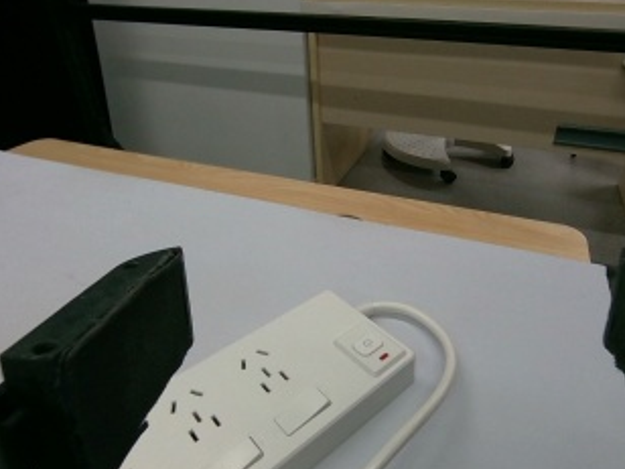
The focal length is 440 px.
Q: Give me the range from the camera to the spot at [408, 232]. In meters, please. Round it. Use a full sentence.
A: The spot at [408, 232] lies at roughly 0.42 m from the camera.
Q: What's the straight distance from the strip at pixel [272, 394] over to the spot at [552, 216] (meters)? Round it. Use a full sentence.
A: Going straight from the strip at pixel [272, 394] to the spot at [552, 216] covers 1.56 m.
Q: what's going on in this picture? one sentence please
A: a white power strip with a cord sits on a pale table between dark gripper fingers, with office furniture in the background.
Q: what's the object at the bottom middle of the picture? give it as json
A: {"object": "white power strip"}
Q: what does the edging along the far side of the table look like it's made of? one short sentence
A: it looks like light wood or a wood-effect laminate.
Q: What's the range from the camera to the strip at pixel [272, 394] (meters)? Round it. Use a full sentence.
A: In this image, the depth of the strip at pixel [272, 394] is roughly 0.25 m.
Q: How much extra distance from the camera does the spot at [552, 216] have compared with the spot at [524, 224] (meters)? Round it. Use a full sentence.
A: The depth of the spot at [552, 216] minus the depth of the spot at [524, 224] comes out to 1.06 m.
